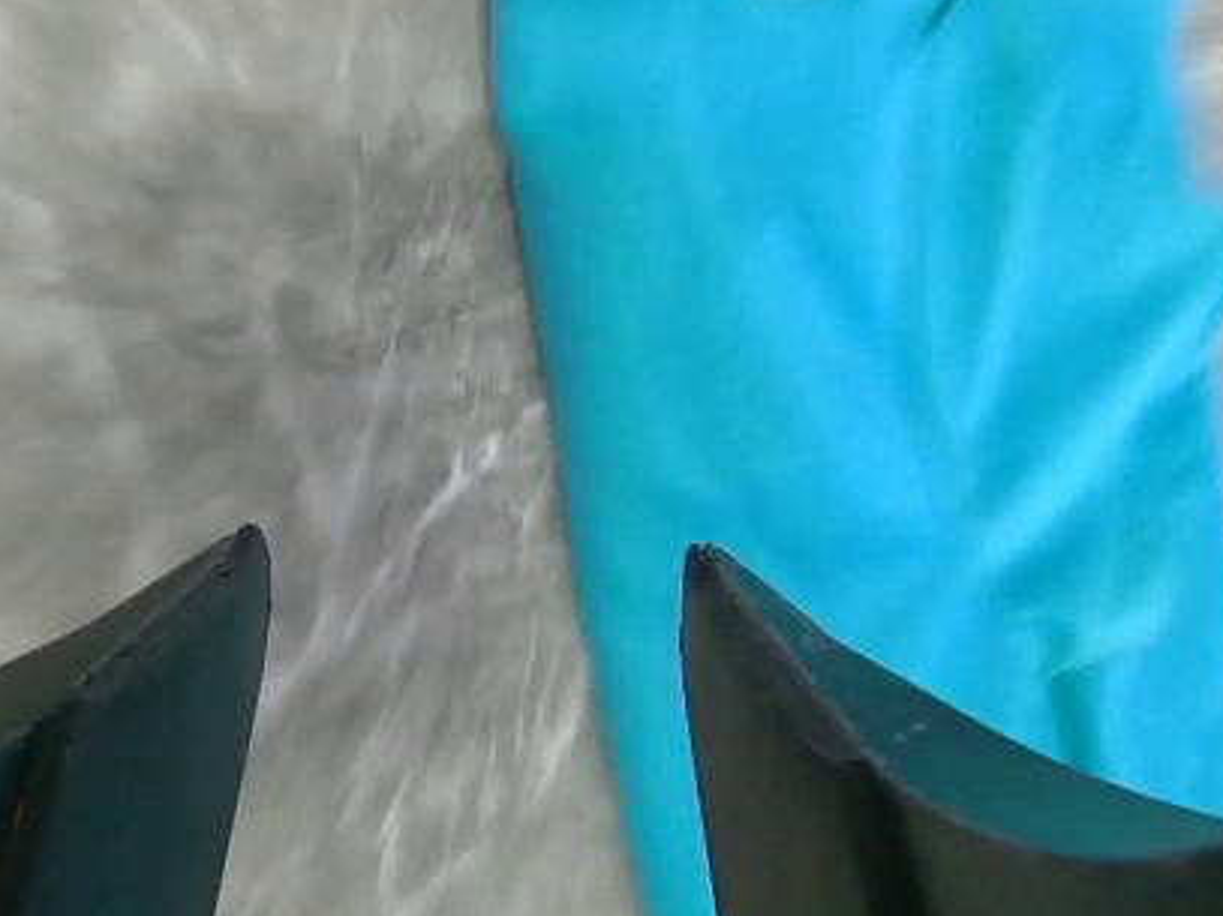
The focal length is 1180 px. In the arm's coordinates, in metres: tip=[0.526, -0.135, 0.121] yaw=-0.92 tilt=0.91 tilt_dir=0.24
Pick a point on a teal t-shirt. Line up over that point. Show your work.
Teal t-shirt: pixel (884, 301)
Where the gripper would land: (260, 476)
Gap right in the picture ≈ 0.159 m
Gap up in the picture ≈ 0.040 m
Picture right, in the arm's axes = (cos(yaw), sin(yaw)) = (cos(-0.92), sin(-0.92)) = (0.606, -0.796)
Picture up, in the arm's axes = (-sin(yaw), cos(yaw)) = (0.796, 0.606)
Move = gap right × picture right + gap up × picture up = 0.159 × (0.606, -0.796) + 0.040 × (0.796, 0.606) = (0.128, -0.102) m
Goal = tip + move = (0.526, -0.135) + (0.128, -0.102) = (0.654, -0.237) m
Distance to move = √(0.128² + (-0.102)²) = 0.164 m
Already lined up (within 0.02 m)? 0.164 ≥ 0.02, so no
